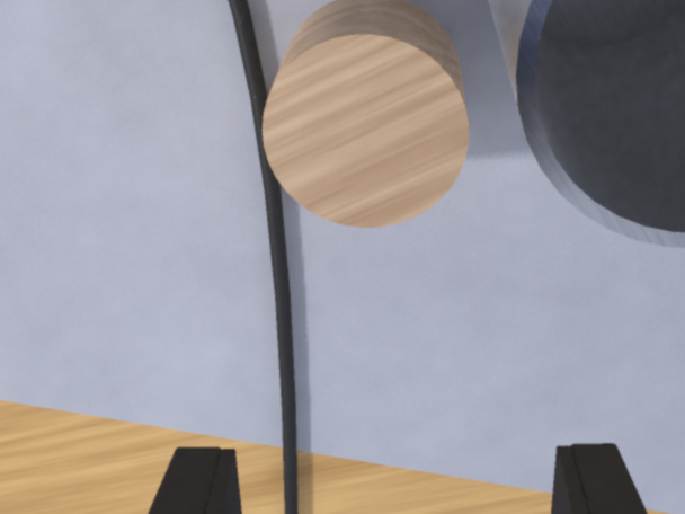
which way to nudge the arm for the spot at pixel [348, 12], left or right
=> I'm going with left.
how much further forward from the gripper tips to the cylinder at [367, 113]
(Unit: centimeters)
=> 12.5 centimeters or so.
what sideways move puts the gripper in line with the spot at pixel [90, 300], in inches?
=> Roughly 3.9 inches left.
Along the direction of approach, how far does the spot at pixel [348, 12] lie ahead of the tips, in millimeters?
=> The spot at pixel [348, 12] is 146 millimeters ahead.
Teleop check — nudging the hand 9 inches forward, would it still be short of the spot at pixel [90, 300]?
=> nope
